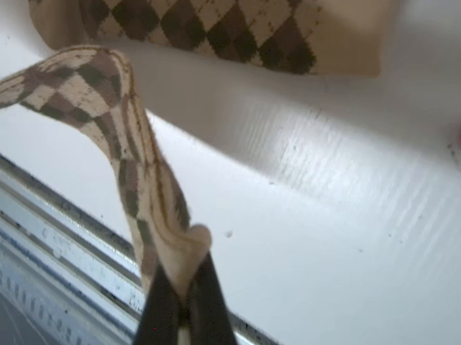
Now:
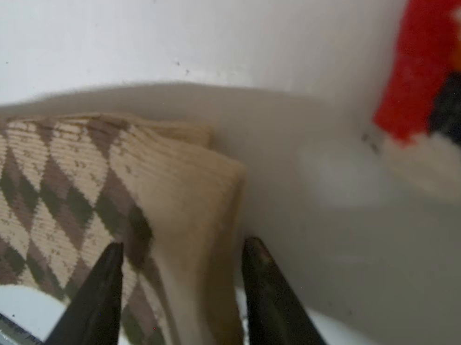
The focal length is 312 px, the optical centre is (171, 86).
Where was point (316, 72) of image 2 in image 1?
[427, 106]
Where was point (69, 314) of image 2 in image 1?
on the gripper
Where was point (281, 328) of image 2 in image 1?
on the gripper
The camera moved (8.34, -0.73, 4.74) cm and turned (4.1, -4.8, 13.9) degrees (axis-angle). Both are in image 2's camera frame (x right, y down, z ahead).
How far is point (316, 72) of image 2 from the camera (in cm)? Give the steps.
Same point in image 1: (427, 106)
Lens distortion: small
With the camera's turn undone = (427, 106) rotated by (-4.1, 4.8, -13.9) degrees = (474, 60)
Parallax in x = 474 - 316 = 158 px
Pixels from centre = 474 - 171 = 303 px
Depth = (focal length * move right - pixels from centre * move ahead) / parallax = (312 * 8.34 - 303 * 4.74) / 158 = (2602.08 - 1436.22) / 158 = 1165.86 / 158 = 7.4 cm
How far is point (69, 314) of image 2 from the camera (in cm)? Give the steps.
Same point in image 1: it moves with the camera, so can't triangulate
Depth: about 6.8 cm
